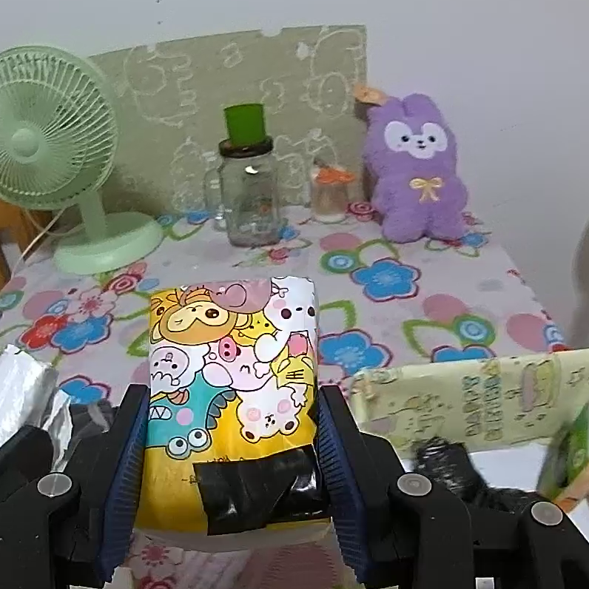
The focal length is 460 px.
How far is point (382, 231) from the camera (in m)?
0.590
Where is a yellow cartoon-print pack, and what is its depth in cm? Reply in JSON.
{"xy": [222, 362], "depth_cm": 11.6}
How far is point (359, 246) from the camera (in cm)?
58.3
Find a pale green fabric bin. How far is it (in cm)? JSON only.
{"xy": [502, 402], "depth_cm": 25.3}
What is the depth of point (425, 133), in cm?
56.1
